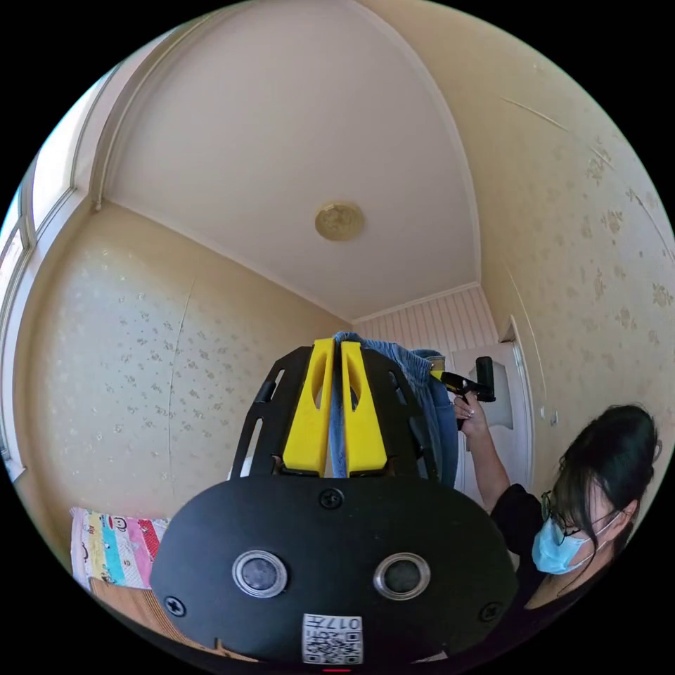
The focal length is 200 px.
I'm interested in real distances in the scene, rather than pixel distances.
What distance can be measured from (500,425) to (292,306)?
10.281 ft

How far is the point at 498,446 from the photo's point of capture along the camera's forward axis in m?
1.862

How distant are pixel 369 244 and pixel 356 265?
349 mm

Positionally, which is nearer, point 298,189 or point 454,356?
point 298,189

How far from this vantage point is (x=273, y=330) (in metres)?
2.164

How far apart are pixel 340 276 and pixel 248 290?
44.47 inches

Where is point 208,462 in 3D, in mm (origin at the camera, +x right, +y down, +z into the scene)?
(-1090, 966, 1250)

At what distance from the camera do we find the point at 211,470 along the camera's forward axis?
1.248m

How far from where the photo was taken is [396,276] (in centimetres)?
252.4

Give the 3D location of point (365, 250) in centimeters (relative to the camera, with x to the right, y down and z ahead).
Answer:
(26.4, -103.2, 204.8)

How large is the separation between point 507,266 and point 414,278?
1.369m

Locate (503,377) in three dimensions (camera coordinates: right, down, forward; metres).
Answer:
(2.186, 0.441, 2.126)

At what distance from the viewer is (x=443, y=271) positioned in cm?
245.2

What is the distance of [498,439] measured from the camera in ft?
6.248

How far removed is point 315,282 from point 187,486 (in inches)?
100.34

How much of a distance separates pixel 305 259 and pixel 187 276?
123.5 centimetres

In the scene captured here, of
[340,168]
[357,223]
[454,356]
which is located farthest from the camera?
[454,356]

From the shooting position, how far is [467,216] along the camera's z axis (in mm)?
1564

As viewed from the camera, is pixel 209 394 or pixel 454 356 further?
pixel 454 356

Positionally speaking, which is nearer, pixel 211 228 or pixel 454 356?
pixel 211 228

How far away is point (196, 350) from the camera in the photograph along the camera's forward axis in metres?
1.416

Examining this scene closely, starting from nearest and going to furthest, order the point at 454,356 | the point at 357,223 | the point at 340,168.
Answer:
the point at 340,168
the point at 357,223
the point at 454,356

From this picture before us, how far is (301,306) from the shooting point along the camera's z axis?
104.14 inches
